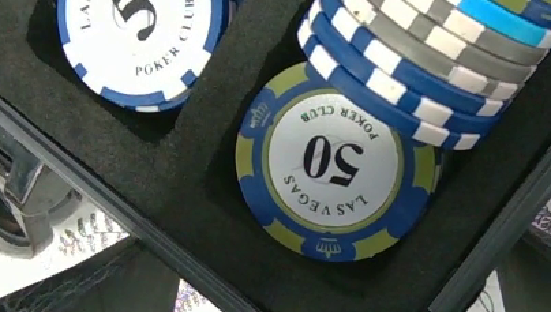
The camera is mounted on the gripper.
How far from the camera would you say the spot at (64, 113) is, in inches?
4.7 inches
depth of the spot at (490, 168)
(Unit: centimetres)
9.2 centimetres
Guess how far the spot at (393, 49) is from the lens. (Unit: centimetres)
8.7 centimetres
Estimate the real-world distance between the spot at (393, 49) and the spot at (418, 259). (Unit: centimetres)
3.5 centimetres
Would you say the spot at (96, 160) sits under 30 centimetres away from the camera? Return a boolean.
true
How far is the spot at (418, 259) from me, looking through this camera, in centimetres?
9.7 centimetres
